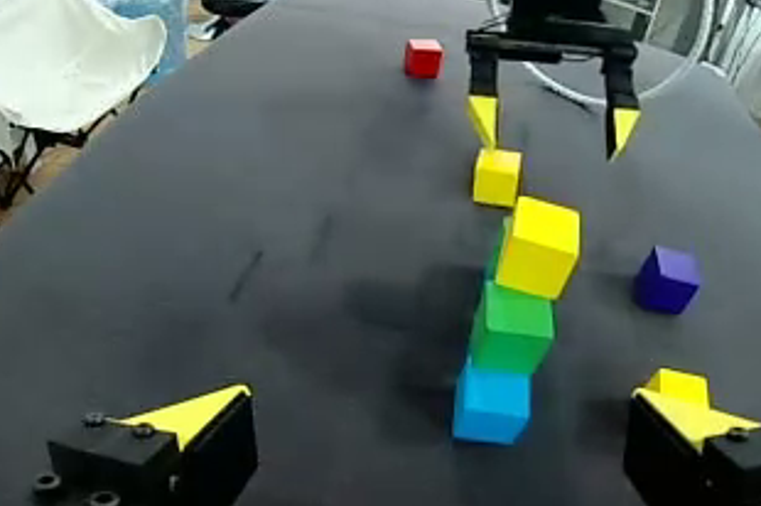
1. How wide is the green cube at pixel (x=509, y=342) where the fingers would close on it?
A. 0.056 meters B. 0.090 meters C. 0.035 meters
C. 0.035 meters
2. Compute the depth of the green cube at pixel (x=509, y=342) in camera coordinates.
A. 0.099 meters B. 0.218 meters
B. 0.218 meters
